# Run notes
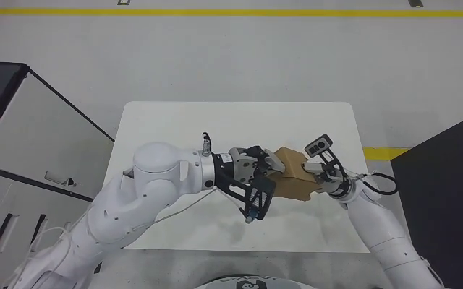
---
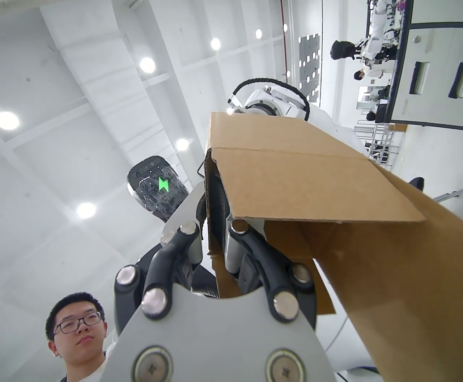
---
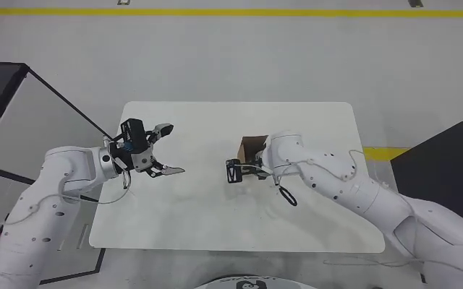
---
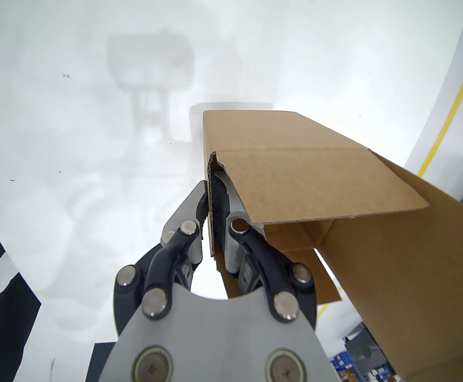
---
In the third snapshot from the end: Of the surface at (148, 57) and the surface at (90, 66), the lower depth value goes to the surface at (90, 66).
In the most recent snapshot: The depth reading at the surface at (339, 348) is 12.3 ft.
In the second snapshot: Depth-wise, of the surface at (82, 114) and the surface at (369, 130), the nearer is the surface at (82, 114).
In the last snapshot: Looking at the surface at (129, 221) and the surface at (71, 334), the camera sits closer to the surface at (129, 221).
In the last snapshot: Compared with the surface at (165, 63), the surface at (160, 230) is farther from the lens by 0.3 ft.
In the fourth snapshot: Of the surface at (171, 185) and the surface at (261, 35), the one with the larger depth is the surface at (171, 185).
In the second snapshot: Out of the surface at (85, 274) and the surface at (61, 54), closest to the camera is the surface at (61, 54).
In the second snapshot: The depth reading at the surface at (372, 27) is 3.9 ft.
